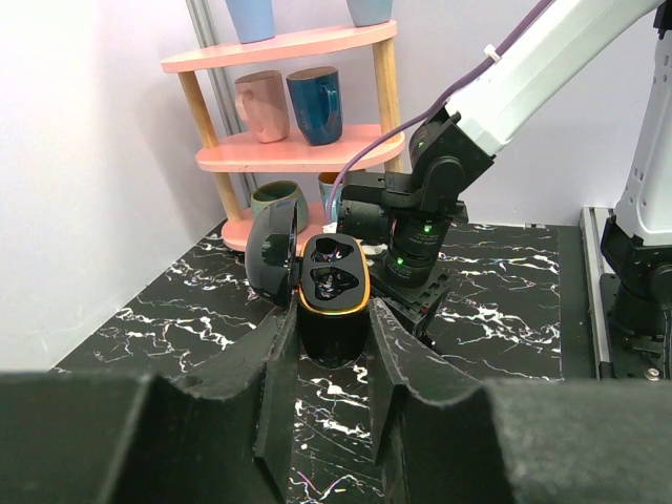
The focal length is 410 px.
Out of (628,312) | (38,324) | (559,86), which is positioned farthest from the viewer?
(38,324)

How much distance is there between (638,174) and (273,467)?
463 mm

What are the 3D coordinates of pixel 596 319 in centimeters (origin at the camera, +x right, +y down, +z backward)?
(33.7, 8.3, -52.6)

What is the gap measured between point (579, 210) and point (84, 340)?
913 millimetres

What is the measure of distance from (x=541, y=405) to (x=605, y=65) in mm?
788

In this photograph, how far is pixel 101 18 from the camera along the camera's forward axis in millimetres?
645

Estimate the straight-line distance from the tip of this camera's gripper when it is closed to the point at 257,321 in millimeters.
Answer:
517

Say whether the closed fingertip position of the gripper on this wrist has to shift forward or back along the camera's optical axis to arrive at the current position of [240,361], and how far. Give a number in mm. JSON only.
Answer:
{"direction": "back", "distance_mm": 62}

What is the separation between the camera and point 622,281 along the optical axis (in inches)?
18.07

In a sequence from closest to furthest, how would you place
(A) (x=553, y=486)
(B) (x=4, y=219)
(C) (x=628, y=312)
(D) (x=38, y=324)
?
(A) (x=553, y=486) < (C) (x=628, y=312) < (B) (x=4, y=219) < (D) (x=38, y=324)

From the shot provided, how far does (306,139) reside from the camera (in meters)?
0.703

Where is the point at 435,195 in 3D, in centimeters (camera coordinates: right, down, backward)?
(9.3, -5.7, -38.9)

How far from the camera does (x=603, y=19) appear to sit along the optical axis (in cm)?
31.0

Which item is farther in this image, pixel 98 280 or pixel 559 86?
pixel 98 280

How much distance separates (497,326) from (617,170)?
399mm

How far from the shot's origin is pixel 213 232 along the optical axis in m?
0.925

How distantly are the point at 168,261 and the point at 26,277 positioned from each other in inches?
10.49

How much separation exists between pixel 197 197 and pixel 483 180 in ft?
1.957

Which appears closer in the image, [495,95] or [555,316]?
[495,95]

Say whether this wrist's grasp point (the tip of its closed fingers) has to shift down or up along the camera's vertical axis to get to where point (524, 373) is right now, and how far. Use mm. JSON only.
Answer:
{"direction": "down", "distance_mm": 122}

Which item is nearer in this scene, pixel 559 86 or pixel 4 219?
pixel 559 86

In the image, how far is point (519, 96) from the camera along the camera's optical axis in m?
0.347

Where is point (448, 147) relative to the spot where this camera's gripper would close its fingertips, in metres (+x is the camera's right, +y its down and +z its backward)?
(0.103, -0.118, -0.221)

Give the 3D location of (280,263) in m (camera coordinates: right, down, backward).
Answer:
(-0.016, 0.002, -0.119)

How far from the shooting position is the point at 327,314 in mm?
122

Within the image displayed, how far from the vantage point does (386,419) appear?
0.268 feet

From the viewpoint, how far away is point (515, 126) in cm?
36.1
